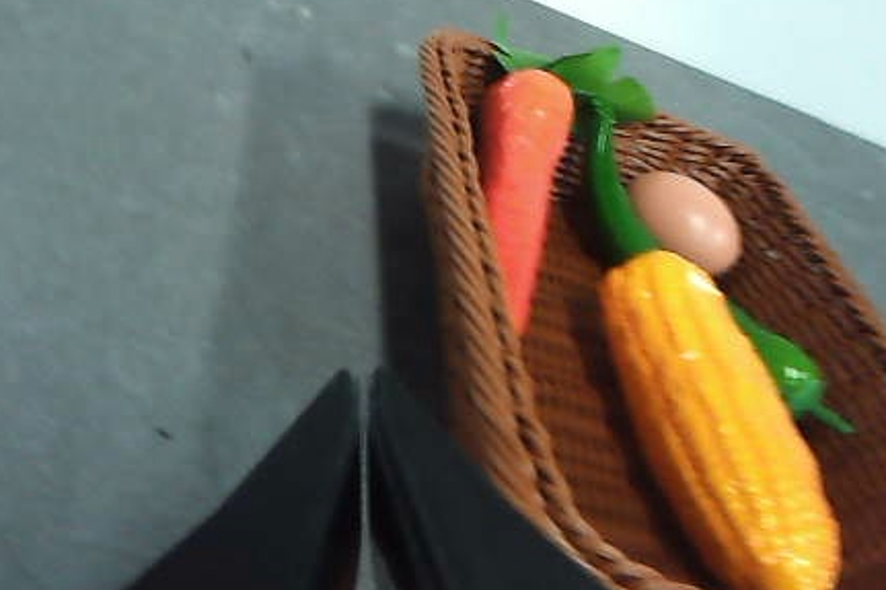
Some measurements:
sideways and vertical correction to aim the gripper at the corn at pixel (730, 461)?

0.108 metres right and 0.109 metres down.

The small tan egg-like ball at pixel (693, 225), left of the hand or right of it?

Hmm, right.

Determine whether the red-orange carrot at pixel (525, 126) is within 0.7 metres of the end-effector fingertips. Answer yes or no.

yes

What's the along-axis gap between the gripper tips and the small tan egg-like ball at pixel (693, 225)?

Still 0.285 metres.

What's the depth of the corn at pixel (730, 461) in this frame?

Estimated at 0.281 metres.

